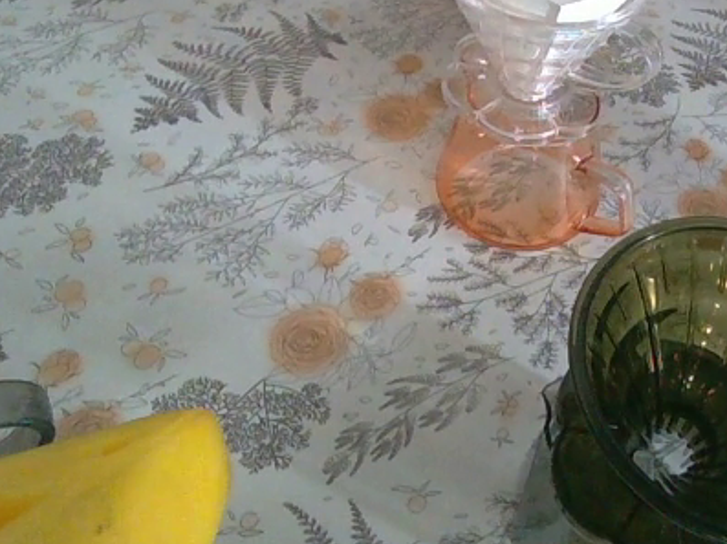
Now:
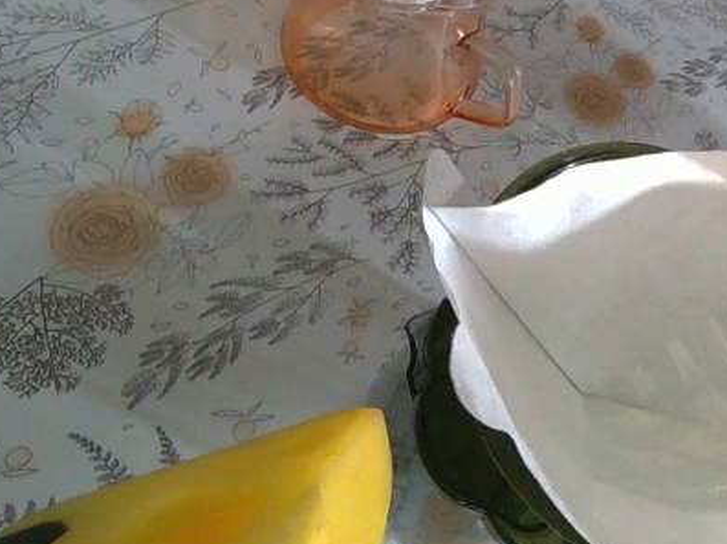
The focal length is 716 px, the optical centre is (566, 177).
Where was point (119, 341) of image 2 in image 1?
[320, 429]
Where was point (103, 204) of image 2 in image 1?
[307, 320]
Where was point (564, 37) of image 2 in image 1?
[674, 159]
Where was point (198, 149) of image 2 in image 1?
[375, 274]
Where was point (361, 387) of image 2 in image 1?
[512, 467]
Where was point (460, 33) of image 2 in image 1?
[577, 159]
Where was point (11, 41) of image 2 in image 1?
[243, 202]
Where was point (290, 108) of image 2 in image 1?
[445, 237]
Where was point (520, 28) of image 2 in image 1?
[634, 155]
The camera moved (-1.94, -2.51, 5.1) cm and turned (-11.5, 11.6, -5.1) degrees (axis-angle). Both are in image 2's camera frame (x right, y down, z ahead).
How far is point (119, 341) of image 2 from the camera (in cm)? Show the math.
Match in image 1: (320, 429)
Lens distortion: small
With the camera's turn undone = (320, 429) rotated by (11.5, -11.6, 5.1) degrees = (143, 262)
Disparity in y = 262 - 341 = -79 px
Pixels from centre = 262 - 177 = 85 px
Depth = (focal length * move down - pixels from centre * move ahead) / disparity = (716 * (-2.51) - 85 * 5.1) / (-79) = (-1797.16 - 433.5) / (-79) = -2230.66 / (-79) = 28.2 cm
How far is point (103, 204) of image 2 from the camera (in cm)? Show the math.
Match in image 1: (307, 320)
Lens distortion: small
With the camera's turn undone = (307, 320) rotated by (11.5, -11.6, 5.1) degrees = (127, 149)
Disparity in y = 149 - 204 = -55 px
Pixels from centre = 149 - 177 = -28 px
Depth = (focal length * move down - pixels from centre * move ahead) / disparity = (716 * (-2.51) - (-28) * 5.1) / (-55) = (-1797.16 - (-142.8)) / (-55) = -1654.36 / (-55) = 30.1 cm
